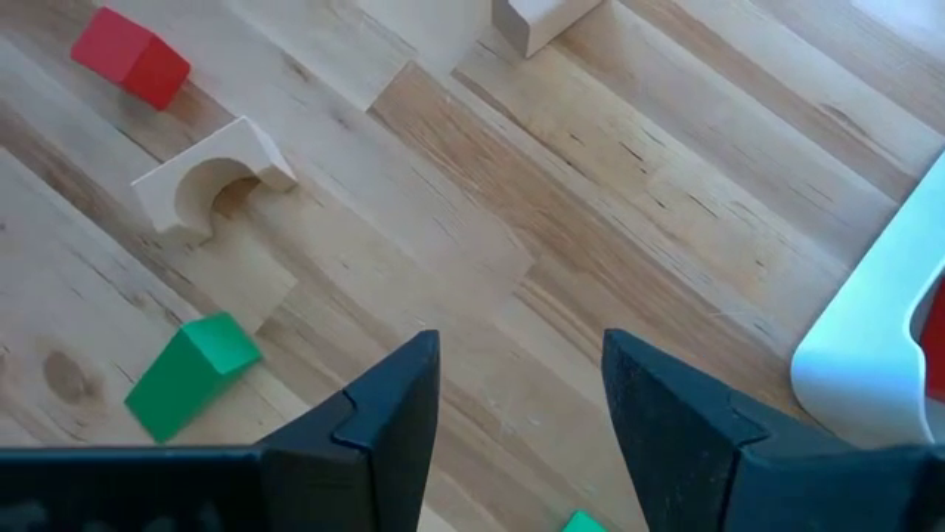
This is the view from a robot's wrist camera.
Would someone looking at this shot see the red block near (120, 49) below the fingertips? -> no
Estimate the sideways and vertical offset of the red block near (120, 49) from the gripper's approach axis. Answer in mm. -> left by 184, up by 73
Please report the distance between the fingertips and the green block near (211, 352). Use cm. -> 17.5
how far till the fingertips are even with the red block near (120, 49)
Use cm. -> 15.2
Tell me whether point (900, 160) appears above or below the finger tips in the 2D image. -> above
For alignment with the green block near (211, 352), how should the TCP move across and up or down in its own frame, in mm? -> left by 135, down by 58
